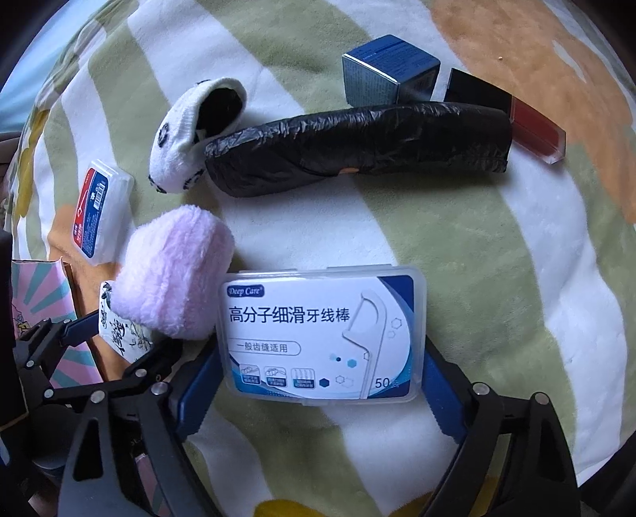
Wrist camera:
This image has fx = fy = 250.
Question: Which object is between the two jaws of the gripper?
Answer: The Deep Care case

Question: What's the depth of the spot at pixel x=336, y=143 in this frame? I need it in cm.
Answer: 9.0

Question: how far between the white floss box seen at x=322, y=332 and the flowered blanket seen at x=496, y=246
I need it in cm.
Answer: 9.3

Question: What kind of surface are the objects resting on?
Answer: They are resting on a soft fabric with green and white stripes and orange patches.

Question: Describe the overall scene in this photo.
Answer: A black and blue gripper reaches over a soft, patterned fabric with several small items on it. They include a clear plastic case with a printed label, a fuzzy pale pink item, a black plastic-wrapped roll, a dark blue box and a white item with black spots. A smaller case with a red and blue label lies to the left.

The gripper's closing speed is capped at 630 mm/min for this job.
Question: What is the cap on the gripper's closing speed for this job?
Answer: The closing speed is capped at 630 mm/min.

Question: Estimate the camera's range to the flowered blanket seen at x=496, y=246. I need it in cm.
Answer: 9.6

